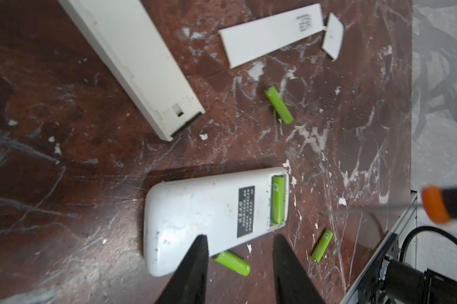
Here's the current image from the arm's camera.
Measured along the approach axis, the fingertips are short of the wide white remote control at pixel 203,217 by 4.2 cm.
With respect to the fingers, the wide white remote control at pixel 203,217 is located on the left.
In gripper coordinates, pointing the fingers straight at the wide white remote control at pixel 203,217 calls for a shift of 2.6 cm left and 2.8 cm down.
